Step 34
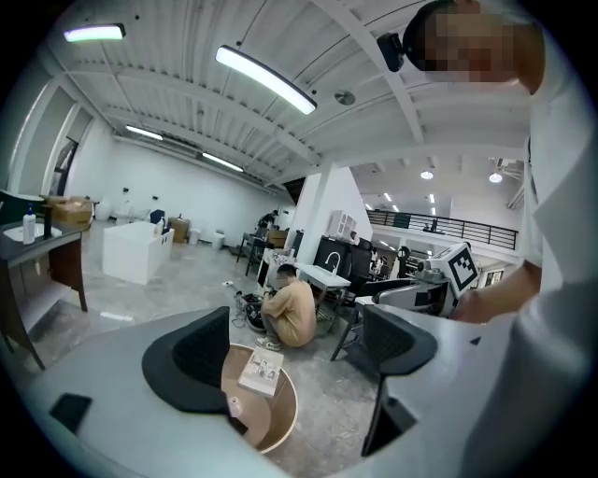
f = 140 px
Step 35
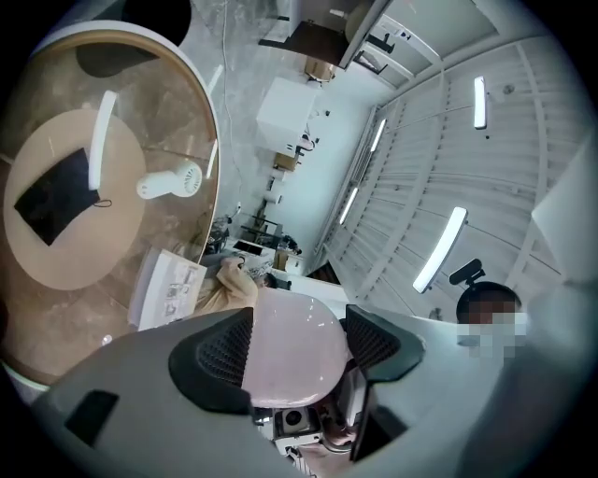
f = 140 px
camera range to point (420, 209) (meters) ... 2.08
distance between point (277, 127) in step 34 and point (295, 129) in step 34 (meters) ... 0.34
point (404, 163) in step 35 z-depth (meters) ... 2.68
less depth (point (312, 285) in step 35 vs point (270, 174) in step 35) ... point (312, 285) in step 35
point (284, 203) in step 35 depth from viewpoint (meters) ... 5.22
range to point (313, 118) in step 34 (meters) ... 1.73
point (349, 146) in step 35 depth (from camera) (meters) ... 4.60
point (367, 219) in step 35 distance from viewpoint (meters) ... 3.66
